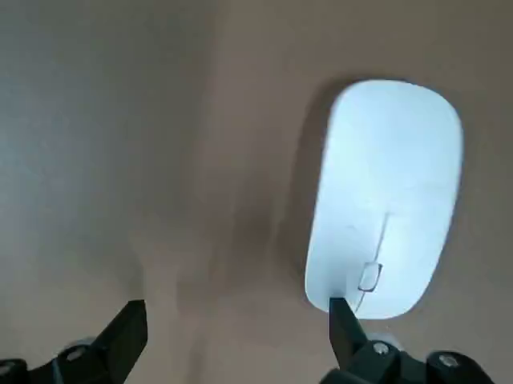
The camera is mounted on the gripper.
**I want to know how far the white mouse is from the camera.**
13.6 cm

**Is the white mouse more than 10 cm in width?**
nope

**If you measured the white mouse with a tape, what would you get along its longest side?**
11.1 cm

